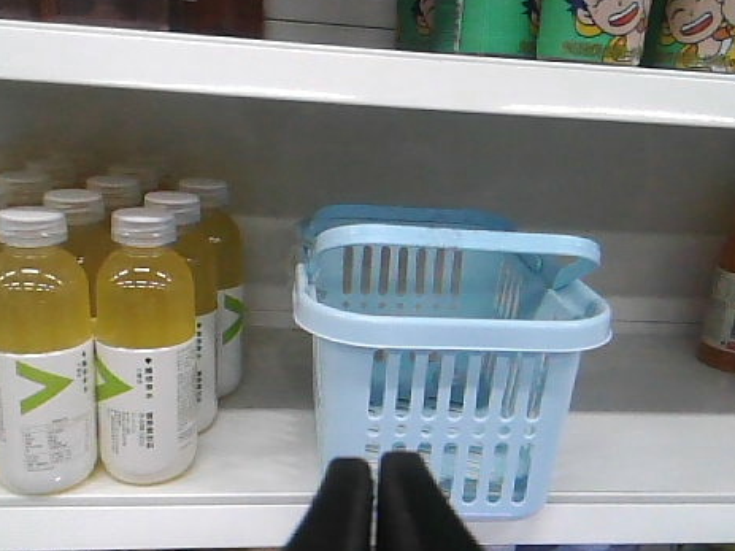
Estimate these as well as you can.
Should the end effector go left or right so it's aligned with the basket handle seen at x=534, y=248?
right

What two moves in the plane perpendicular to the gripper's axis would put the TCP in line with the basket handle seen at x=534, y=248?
103 millimetres to the right / 64 millimetres down

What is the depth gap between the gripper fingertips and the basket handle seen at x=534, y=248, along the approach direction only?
about 344 millimetres

